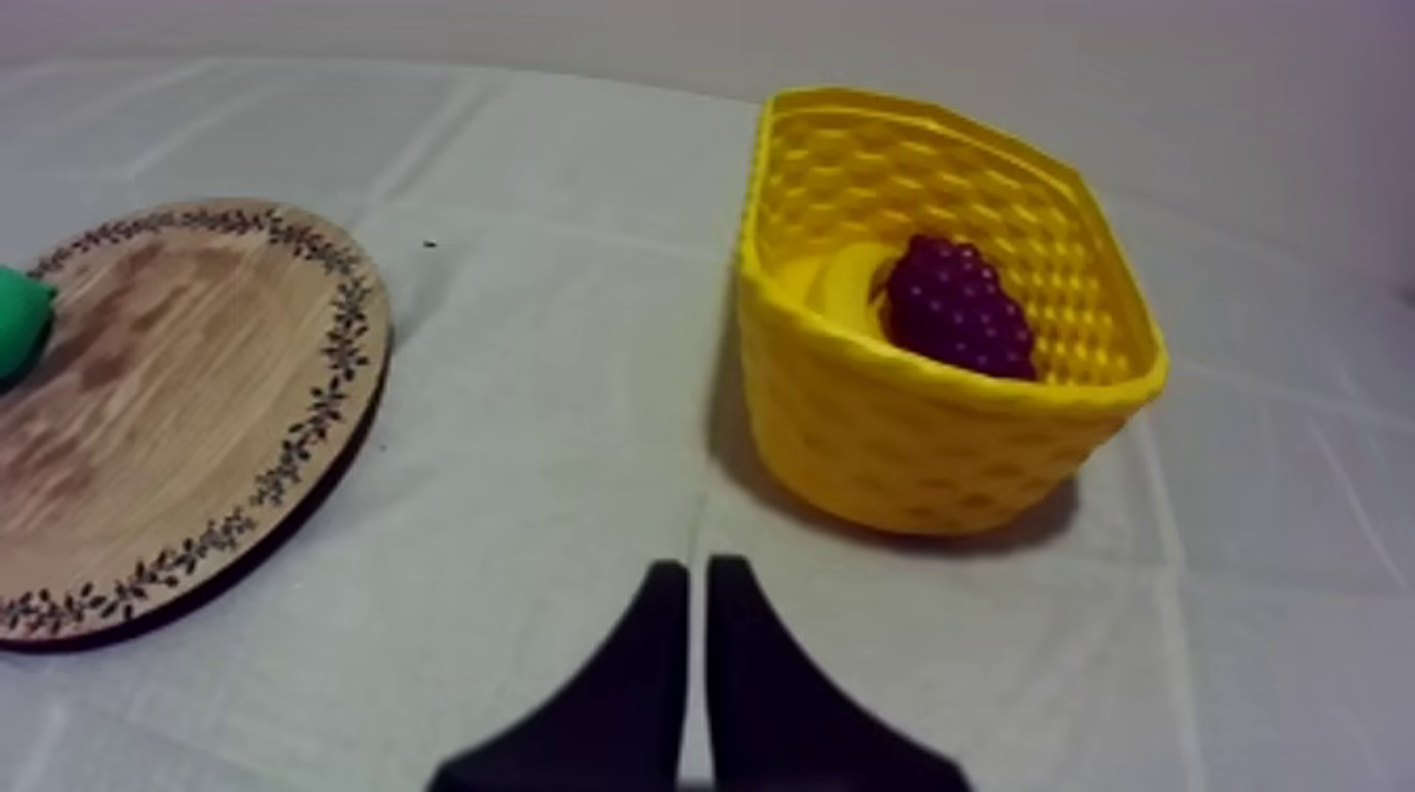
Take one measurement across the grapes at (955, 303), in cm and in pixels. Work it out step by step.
True size ≈ 7.5 cm
Edge pixels: (885, 284), (1025, 322)
Size in the image = √((1025 - 885)² + (322 - 284)²) = 145 px
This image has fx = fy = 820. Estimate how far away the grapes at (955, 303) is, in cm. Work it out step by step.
Depth = focal length × true size / size in the image = 820 × 7.5 / 145 = 42.4 cm
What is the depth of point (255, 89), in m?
0.557
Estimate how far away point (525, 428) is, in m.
0.355
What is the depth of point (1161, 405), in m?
0.437
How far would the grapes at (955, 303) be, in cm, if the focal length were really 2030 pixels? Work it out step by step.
Depth = focal length × true size / size in the image = 2030 × 7.5 / 145 = 105.0 cm
